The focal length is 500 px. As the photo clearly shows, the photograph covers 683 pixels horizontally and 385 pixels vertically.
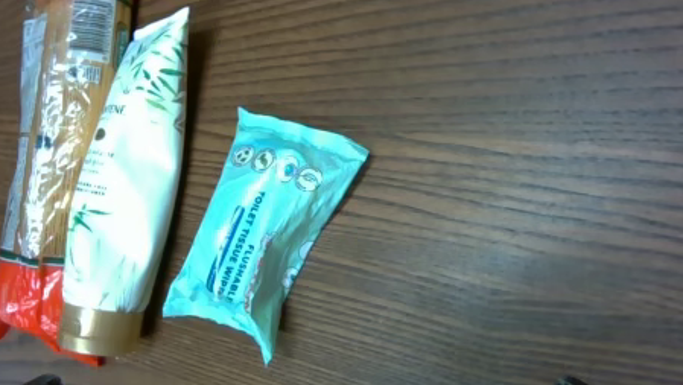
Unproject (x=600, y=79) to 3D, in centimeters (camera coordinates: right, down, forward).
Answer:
(11.8, -5.1, 23.9)

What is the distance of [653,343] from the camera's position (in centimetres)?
21.7

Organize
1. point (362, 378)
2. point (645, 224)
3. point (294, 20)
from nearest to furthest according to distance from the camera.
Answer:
point (645, 224)
point (362, 378)
point (294, 20)

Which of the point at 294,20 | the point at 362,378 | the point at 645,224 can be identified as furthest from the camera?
the point at 294,20

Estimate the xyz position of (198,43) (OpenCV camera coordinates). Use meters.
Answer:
(-0.095, -0.098, 0.323)

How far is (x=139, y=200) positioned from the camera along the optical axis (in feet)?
0.943

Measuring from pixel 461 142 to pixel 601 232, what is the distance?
0.076 m

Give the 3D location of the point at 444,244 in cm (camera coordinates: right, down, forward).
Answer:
(5.2, 2.6, 25.3)

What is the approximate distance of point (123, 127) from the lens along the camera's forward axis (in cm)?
28.7

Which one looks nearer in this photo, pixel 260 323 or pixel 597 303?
pixel 597 303

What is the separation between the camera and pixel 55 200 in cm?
30.2

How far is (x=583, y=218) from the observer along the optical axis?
23.3 cm

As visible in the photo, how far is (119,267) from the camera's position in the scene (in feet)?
0.916

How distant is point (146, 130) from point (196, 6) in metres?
0.096

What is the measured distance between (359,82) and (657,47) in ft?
0.455

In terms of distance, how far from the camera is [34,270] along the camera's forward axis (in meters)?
0.295

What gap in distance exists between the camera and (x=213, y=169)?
0.307m

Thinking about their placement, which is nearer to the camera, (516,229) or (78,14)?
(516,229)

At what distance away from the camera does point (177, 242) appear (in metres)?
0.309

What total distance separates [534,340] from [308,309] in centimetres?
11.6

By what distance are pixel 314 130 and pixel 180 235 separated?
114 mm

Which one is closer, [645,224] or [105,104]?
[645,224]

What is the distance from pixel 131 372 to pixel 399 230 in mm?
202
